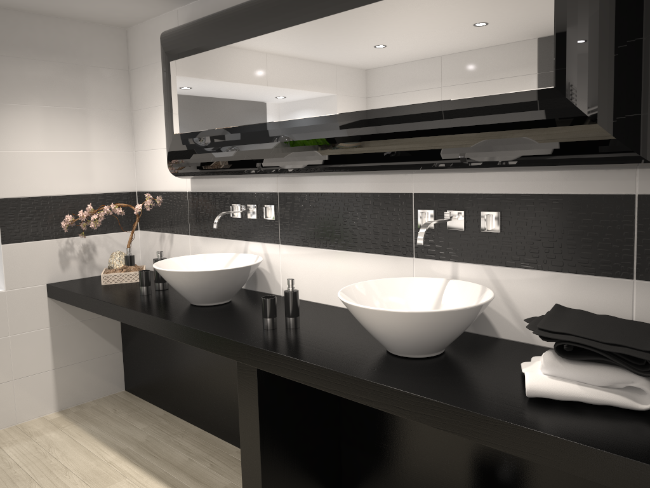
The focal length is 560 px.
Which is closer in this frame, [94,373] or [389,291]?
[389,291]

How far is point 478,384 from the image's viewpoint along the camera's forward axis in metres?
1.72

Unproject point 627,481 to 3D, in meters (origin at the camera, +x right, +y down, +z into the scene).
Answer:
(0.68, 0.58, 1.27)

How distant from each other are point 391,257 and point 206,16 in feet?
5.31

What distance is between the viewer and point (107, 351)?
3896mm

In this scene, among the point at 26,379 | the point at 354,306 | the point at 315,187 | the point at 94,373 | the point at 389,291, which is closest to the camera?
the point at 354,306

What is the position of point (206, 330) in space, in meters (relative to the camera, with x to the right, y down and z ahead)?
(-0.50, 0.45, 2.40)

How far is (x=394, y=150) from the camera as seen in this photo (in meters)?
2.17

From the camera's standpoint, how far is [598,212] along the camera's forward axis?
1.88m

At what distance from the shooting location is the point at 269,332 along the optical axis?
2.34 m

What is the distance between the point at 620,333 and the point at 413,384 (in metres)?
0.61

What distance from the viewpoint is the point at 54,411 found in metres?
3.65

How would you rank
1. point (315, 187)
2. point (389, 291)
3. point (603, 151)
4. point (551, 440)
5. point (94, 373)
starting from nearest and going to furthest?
point (551, 440)
point (603, 151)
point (389, 291)
point (315, 187)
point (94, 373)

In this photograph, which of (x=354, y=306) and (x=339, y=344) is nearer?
(x=354, y=306)

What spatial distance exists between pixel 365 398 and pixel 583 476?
67 cm

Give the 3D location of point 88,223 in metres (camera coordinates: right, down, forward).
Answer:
(-1.58, -0.01, 3.76)

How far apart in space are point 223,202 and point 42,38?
156 cm

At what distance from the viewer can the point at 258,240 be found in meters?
3.12

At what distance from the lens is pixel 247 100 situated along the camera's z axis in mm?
2674

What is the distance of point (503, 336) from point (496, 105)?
2.92 ft

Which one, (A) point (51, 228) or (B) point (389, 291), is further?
(A) point (51, 228)

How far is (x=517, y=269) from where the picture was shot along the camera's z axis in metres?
2.10

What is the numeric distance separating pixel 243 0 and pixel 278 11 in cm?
63
